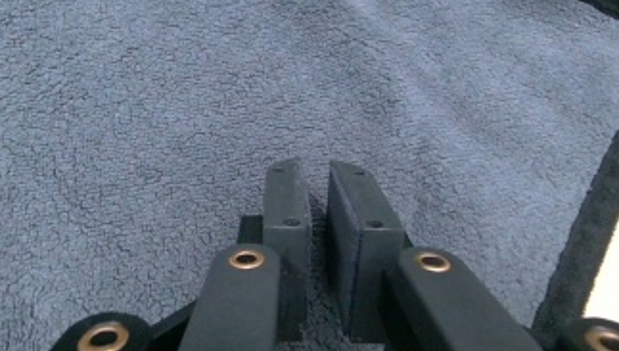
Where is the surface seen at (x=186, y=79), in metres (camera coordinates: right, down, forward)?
(-0.040, -0.031, 0.132)

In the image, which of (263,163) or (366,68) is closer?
(263,163)

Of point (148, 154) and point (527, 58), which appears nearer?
point (148, 154)

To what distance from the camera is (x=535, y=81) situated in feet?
0.480

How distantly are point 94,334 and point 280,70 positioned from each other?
0.102 meters

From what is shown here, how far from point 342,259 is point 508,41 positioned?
0.117 meters

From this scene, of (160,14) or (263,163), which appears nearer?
(263,163)

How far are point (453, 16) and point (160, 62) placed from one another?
0.349 ft

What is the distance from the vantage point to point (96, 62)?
0.431ft

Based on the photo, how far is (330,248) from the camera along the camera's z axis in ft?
0.299

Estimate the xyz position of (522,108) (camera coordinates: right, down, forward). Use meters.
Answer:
(0.069, -0.022, 0.140)

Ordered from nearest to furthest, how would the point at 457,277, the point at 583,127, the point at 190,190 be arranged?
1. the point at 457,277
2. the point at 190,190
3. the point at 583,127

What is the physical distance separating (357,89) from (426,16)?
1.76 inches

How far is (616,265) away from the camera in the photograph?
0.118 metres

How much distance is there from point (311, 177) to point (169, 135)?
0.046 metres

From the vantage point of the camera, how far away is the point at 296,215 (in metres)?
0.077

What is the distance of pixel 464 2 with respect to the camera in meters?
0.161

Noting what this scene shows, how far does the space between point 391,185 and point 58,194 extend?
3.67 inches

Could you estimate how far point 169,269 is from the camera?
0.340 feet

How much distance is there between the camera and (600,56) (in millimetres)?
155

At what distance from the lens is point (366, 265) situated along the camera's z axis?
2.91 inches

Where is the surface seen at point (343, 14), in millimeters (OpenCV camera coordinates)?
(12, -58, 152)

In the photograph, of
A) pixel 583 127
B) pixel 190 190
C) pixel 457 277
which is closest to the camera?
pixel 457 277
